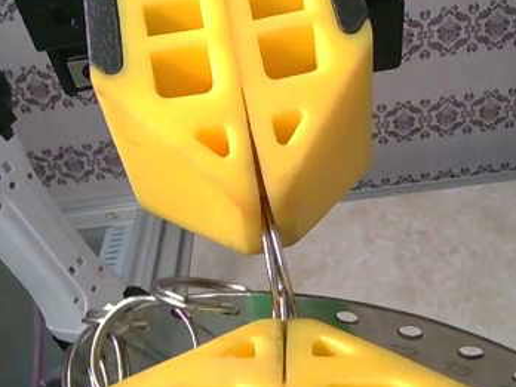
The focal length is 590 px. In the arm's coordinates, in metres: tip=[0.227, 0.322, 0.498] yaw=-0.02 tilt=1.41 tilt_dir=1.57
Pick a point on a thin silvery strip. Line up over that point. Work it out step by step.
Thin silvery strip: at (278, 272)
Spot straight below the gripper: below the picture
Offset right in the picture: about 0.000 m
Offset up in the picture: about 0.009 m
Picture right, in the arm's axes = (cos(yaw), sin(yaw)) = (cos(-0.02), sin(-0.02)) = (1.000, -0.020)
Picture up, in the arm's axes = (-sin(yaw), cos(yaw)) = (0.020, 1.000)
Move = offset right * picture right + offset up * picture up = 0.000 * (1.000, -0.020) + 0.009 * (0.020, 1.000) = (0.000, 0.009) m
Goal = tip + move = (0.227, 0.322) + (0.000, 0.009) = (0.227, 0.331) m
Length of the move = sqrt(0.000^2 + 0.009^2) = 0.009 m
Already lined up (within 0.02 m)? 0.009 < 0.02, so yes
